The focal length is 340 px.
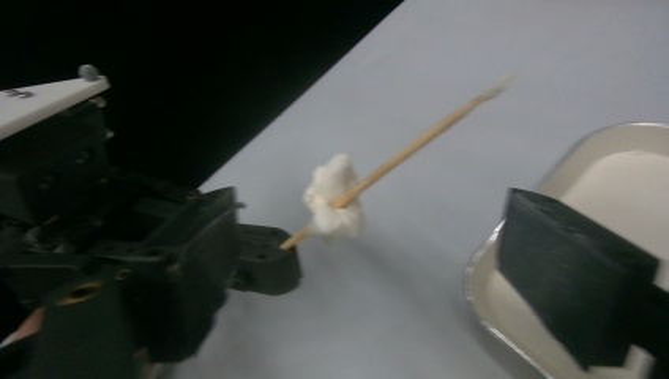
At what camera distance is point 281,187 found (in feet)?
1.174

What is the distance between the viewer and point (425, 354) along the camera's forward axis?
19.7cm

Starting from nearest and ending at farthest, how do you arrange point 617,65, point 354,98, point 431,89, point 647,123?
point 647,123 < point 617,65 < point 431,89 < point 354,98

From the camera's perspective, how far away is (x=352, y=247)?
0.878ft

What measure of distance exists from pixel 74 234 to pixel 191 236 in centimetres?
12.4

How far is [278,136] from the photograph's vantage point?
422 millimetres

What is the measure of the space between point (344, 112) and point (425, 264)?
0.687ft

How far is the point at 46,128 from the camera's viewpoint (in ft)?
0.509

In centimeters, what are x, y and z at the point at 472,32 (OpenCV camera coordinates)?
(14.4, -16.3, 35.5)

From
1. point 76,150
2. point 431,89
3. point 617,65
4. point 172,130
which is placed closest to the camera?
point 76,150

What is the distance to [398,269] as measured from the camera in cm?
23.8

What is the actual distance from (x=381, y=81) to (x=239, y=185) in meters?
0.201

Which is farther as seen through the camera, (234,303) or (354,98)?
(354,98)

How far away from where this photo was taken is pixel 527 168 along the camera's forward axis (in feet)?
0.770

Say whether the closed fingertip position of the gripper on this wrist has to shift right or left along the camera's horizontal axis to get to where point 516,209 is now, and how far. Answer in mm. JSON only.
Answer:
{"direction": "right", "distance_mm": 39}

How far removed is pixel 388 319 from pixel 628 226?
0.144 meters

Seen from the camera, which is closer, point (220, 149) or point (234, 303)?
point (234, 303)

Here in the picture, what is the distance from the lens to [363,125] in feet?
1.155

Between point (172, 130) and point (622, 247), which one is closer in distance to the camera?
point (622, 247)

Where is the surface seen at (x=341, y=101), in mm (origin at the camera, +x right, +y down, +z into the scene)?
(9, -101, 398)

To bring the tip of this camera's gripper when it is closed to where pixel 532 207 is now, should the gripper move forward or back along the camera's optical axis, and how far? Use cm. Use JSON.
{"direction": "back", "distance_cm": 2.9}

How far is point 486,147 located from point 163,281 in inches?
10.00

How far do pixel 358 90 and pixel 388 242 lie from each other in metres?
0.208

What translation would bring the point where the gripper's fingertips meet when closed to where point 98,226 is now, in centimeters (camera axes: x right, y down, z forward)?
(-11.9, 1.1, 4.7)

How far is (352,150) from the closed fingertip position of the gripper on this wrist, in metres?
0.229

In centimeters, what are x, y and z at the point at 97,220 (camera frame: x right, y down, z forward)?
(-11.2, 1.5, 16.1)

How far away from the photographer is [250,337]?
0.265m
